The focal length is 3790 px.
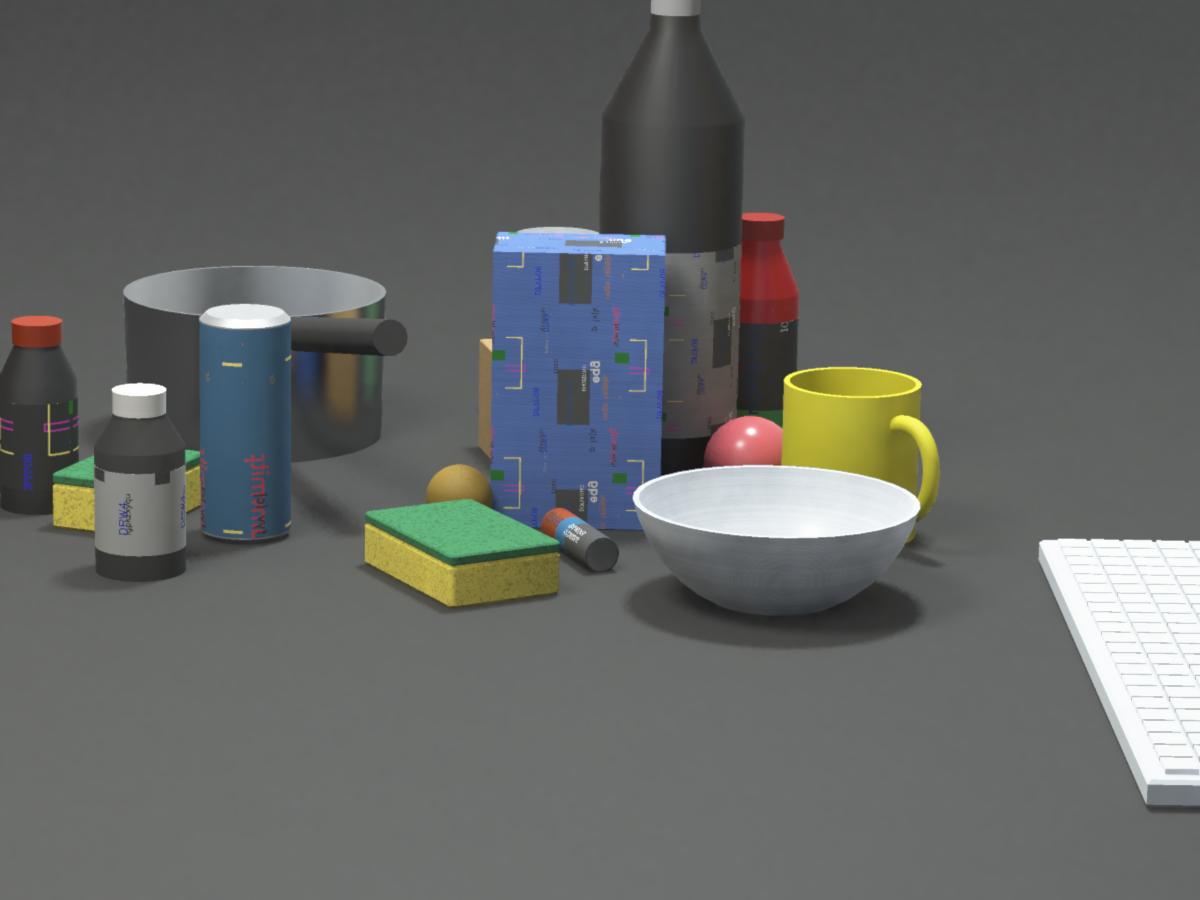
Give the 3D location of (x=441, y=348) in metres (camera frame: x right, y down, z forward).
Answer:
(-0.115, -0.074, 2.744)

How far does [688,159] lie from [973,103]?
172.8 centimetres

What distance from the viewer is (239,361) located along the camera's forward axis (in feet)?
7.156

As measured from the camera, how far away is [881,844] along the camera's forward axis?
1730 mm

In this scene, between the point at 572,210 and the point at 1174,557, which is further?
the point at 572,210

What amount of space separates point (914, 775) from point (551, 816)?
18.7 centimetres

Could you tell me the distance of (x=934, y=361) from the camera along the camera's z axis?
2.734 m

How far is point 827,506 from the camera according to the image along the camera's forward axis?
2175 millimetres

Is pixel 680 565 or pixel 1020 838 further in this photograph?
pixel 680 565

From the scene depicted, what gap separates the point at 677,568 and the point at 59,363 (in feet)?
1.384

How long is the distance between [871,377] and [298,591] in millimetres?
389

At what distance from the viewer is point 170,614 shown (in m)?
2.069

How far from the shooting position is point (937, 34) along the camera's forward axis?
4495 millimetres

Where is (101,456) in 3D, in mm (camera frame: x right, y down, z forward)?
(-279, 4, 2122)

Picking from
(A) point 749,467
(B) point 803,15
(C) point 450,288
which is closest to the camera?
(A) point 749,467

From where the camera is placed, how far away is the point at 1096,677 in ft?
6.429

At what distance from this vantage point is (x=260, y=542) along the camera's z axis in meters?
2.213

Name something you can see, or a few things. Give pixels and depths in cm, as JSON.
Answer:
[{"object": "box", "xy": [576, 374], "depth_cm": 223.6}, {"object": "bottle", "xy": [36, 416], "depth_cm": 225.3}]
